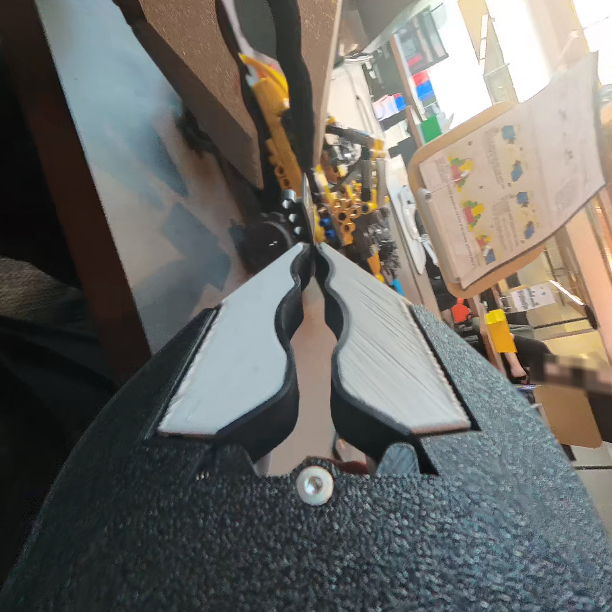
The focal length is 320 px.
- How far from the camera would you say the spot at (203,427) is?
- 6.7 centimeters.
- checking depth order, the spot at (430,59) or the spot at (155,232) nearer the camera?
- The spot at (155,232).
- How far away from the viewer does the spot at (207,263) sit?
- 17.8 centimeters.
